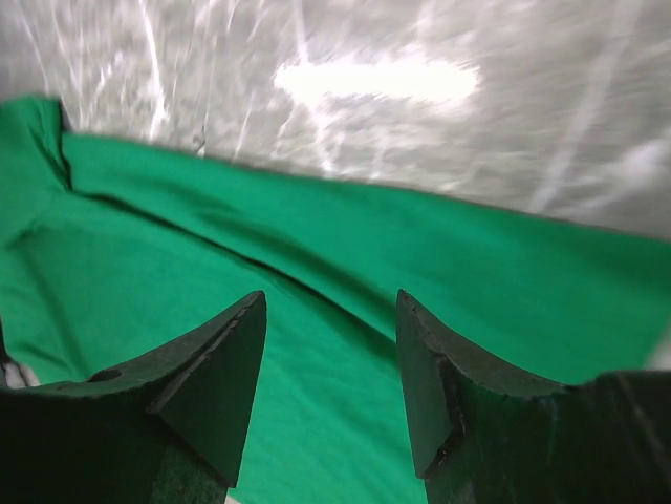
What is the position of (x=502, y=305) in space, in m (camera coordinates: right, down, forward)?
(0.078, 0.027, 0.201)

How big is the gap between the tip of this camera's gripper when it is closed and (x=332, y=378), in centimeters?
13.6

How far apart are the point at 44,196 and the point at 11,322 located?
0.24 m

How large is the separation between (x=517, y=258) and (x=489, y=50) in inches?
3.62

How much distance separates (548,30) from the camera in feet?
0.52

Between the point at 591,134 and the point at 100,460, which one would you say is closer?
the point at 100,460

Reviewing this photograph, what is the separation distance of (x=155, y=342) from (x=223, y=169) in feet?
0.60

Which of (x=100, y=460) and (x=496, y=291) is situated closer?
(x=100, y=460)

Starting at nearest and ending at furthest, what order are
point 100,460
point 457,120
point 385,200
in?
1. point 100,460
2. point 457,120
3. point 385,200

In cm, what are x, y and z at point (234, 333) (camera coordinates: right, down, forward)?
(-2.8, 2.2, 10.6)

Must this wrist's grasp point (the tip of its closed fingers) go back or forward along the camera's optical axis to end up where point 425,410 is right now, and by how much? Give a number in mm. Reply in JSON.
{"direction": "back", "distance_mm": 57}

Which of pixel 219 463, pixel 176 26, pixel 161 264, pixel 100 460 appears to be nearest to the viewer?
pixel 100 460

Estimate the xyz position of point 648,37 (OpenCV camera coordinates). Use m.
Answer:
(0.110, -0.077, 0.147)

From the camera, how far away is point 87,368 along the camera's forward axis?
424 mm

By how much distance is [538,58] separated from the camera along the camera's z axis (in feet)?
0.54

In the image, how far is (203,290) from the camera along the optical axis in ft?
0.98

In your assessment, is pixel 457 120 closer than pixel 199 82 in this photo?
Yes

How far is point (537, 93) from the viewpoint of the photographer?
0.17 metres

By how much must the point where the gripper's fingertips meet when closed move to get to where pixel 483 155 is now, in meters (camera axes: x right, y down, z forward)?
(0.068, -0.061, 0.036)

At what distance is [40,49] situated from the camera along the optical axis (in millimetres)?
302

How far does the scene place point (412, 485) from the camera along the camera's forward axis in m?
0.27

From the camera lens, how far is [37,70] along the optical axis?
1.023ft

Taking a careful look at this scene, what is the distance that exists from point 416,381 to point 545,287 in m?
0.12

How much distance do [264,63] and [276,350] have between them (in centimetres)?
18.0

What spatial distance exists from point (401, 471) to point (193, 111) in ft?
0.87

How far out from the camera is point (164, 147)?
0.28m

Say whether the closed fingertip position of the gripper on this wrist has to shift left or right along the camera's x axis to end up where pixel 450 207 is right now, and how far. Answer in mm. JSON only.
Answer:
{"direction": "right", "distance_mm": 56}
